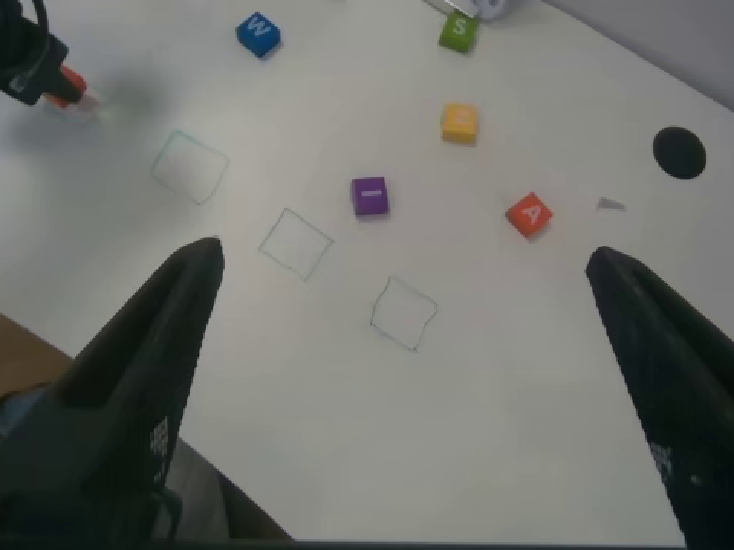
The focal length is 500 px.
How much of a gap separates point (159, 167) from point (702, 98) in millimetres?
557

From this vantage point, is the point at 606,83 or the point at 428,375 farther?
the point at 606,83

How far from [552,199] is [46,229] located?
0.45m

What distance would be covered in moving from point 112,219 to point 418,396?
0.30m

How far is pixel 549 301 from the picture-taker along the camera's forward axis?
45.1 cm

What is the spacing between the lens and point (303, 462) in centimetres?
39.2

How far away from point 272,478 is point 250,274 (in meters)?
0.17

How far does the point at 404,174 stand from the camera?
46.4 centimetres

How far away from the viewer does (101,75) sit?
0.45m

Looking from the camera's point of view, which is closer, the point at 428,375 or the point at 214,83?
the point at 428,375

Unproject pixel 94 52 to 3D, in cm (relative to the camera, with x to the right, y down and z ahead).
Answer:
(-25.3, -20.6, 45.7)

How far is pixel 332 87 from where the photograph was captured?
0.48 metres

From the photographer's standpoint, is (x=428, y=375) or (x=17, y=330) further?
(x=17, y=330)

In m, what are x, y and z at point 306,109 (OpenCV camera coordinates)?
(-0.057, -0.156, 0.468)

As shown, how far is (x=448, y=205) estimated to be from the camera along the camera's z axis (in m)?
0.46

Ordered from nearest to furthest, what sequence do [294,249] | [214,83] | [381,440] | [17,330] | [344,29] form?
[381,440]
[294,249]
[214,83]
[344,29]
[17,330]

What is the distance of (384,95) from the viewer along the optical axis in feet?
1.58

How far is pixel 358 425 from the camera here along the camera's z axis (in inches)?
15.92

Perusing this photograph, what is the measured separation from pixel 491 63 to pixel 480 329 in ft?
0.90

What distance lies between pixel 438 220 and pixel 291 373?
189 mm

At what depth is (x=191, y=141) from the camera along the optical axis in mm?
447

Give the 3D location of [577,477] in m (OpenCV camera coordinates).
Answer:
(0.177, 0.171, 0.415)

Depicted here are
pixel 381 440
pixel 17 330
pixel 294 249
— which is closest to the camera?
pixel 381 440
